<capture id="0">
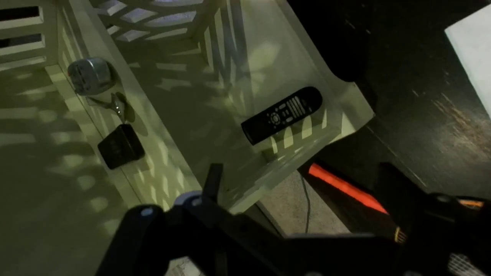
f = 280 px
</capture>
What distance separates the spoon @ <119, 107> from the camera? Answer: Its depth is about 36.6 centimeters.
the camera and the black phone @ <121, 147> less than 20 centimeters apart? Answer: No
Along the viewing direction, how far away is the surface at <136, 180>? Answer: It's 47.1 centimeters away.
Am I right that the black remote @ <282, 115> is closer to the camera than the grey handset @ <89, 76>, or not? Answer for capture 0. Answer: No
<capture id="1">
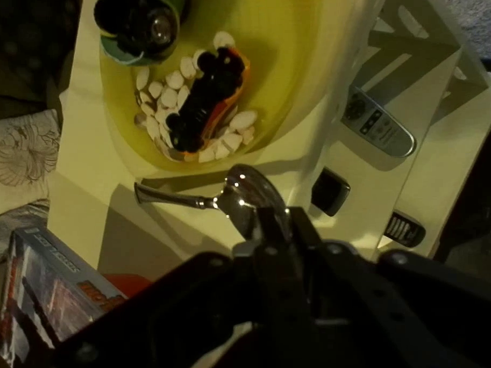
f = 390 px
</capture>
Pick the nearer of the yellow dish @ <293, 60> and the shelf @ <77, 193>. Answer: The yellow dish is closer to the camera.
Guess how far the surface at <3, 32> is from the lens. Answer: Roughly 154.8 centimeters.
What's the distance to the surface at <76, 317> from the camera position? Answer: I'd say 24.5 centimeters.
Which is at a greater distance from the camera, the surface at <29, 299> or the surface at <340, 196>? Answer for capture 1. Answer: The surface at <340, 196> is farther.
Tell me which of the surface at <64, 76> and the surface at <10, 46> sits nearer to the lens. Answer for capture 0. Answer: The surface at <10, 46> is nearer the lens.
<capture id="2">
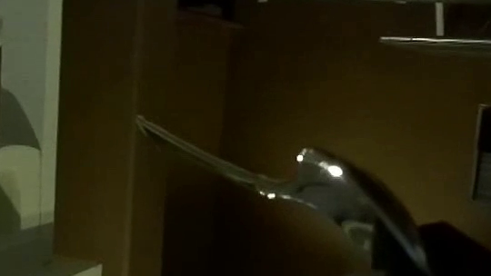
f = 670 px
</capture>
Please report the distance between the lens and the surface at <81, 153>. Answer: It's about 202.3 centimeters away.
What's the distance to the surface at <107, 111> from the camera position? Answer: The depth is 196.7 centimeters.
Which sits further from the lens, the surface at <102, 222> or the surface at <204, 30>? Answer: The surface at <204, 30> is the farther one.
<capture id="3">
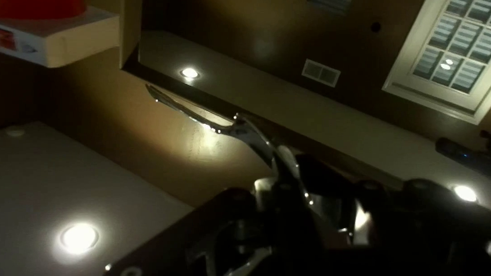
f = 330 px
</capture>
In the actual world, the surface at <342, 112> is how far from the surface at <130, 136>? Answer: The distance is about 196.2 centimeters.
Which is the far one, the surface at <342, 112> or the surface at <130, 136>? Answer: The surface at <342, 112>, by depth.
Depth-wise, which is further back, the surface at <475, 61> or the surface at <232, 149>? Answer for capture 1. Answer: Probably the surface at <475, 61>.
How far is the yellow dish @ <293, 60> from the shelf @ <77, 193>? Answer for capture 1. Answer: They're about 25.6 centimeters apart.
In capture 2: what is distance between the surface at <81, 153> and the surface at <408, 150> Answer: It's about 185.7 centimeters.
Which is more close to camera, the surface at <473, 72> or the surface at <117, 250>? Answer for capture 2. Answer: The surface at <117, 250> is closer.
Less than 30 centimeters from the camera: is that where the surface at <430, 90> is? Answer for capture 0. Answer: No
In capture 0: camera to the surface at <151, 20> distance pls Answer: 56.4 centimeters from the camera.
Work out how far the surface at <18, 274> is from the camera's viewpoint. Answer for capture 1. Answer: 28.2 centimeters.
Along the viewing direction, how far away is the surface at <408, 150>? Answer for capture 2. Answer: Estimated at 333.6 centimeters.
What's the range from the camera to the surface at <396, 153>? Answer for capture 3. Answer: Somewhere near 274.9 centimeters.
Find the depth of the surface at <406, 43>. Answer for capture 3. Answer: The depth is 295.9 centimeters.
